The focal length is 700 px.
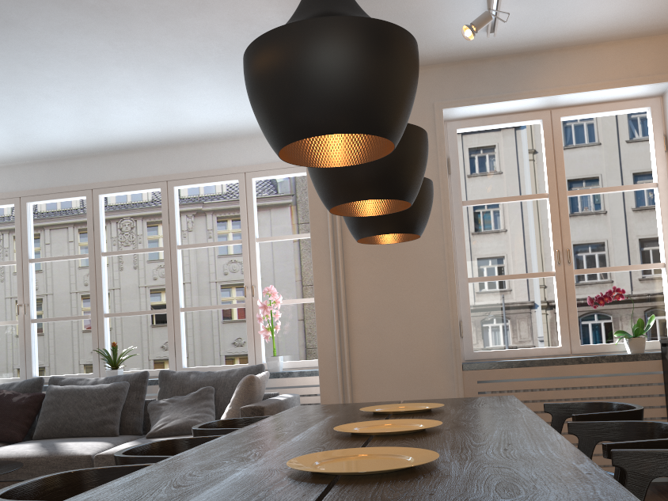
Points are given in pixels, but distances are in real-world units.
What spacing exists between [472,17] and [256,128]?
2.22m

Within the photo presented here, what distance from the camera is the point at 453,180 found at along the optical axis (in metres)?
4.88

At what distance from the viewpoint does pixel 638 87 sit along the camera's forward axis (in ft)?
14.9

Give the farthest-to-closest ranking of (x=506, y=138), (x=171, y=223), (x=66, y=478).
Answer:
(x=506, y=138) > (x=171, y=223) > (x=66, y=478)

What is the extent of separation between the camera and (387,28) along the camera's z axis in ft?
5.00

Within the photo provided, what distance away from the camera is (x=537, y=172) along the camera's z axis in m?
51.9

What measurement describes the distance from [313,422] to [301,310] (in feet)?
188

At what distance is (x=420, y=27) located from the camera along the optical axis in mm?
4187

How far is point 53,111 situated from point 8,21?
136 centimetres

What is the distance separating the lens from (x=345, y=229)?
4.72 meters

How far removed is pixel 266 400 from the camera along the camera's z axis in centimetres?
442

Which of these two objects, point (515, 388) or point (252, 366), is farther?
point (252, 366)

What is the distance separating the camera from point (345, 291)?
466 centimetres

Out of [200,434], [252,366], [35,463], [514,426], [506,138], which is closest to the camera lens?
[514,426]

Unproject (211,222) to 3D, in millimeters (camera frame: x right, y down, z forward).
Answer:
(-10902, -2442, 62605)

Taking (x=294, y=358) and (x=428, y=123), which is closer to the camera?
(x=428, y=123)

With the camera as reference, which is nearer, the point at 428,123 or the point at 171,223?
the point at 428,123

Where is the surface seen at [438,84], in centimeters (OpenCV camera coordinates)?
(69, -109, 474)

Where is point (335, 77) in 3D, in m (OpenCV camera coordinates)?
(0.00, -0.36, 1.49)

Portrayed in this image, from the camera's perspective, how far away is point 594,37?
14.7 ft

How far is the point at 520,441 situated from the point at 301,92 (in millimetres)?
1065

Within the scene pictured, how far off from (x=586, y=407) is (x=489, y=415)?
0.61 meters

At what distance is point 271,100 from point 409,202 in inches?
33.2
